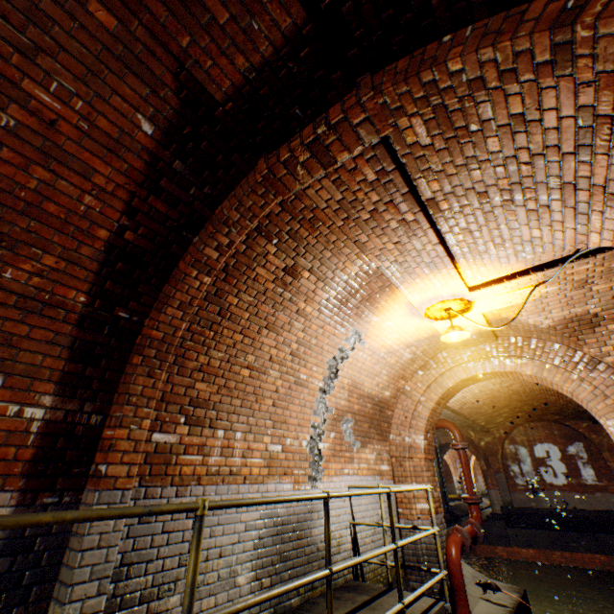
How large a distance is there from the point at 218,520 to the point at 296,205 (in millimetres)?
3399

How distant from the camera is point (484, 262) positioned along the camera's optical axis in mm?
3996

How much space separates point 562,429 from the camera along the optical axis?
16359 mm

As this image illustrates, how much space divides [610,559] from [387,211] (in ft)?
60.4

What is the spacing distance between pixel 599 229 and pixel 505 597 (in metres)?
7.81

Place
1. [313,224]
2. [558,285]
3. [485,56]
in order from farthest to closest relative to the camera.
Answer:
[558,285], [313,224], [485,56]

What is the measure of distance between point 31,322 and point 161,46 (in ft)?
7.21

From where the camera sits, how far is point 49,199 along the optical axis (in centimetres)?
229

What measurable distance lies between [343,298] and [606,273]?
3584mm

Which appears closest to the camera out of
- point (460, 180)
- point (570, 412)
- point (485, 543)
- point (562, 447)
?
point (460, 180)

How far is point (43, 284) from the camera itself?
7.84 feet

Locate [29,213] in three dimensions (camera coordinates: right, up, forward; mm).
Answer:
(-2034, 685, 2248)

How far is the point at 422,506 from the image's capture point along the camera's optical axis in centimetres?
614

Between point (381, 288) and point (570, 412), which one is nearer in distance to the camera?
point (381, 288)

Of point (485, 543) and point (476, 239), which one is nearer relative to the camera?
point (476, 239)

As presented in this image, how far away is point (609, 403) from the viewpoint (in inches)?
199

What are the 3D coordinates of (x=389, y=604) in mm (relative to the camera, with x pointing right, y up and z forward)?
(990, -3595, 3705)

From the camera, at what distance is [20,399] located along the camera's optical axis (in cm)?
226

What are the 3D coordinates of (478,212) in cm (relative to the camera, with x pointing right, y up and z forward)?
(177, 98, 318)

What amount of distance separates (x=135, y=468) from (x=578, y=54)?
3.86 meters

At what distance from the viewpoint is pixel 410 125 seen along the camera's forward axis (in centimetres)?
246

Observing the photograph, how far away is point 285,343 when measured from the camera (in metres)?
4.28

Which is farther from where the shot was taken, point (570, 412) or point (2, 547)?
point (570, 412)
